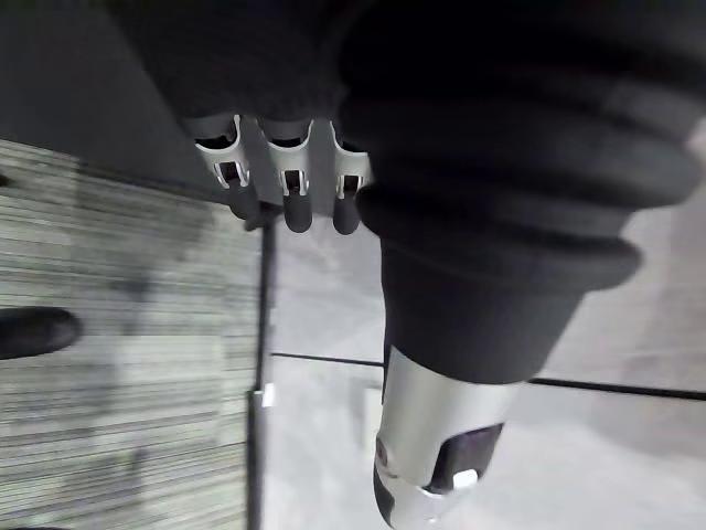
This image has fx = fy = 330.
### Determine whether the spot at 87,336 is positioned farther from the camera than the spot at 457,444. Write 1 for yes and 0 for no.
1

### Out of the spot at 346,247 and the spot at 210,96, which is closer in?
The spot at 210,96 is closest.

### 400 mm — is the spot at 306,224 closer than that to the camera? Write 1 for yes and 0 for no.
1

